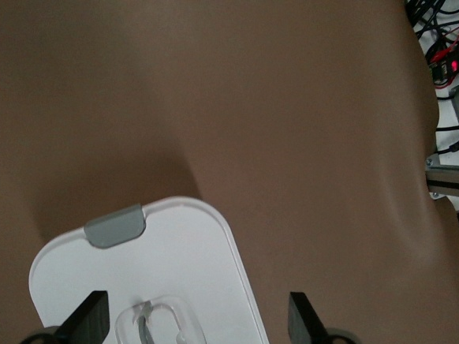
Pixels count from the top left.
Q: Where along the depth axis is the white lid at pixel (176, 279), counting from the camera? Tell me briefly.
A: 13.6 inches, roughly.
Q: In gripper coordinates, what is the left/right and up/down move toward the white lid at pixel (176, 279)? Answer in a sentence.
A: It's 1.5 inches to the left and 2.0 inches down.
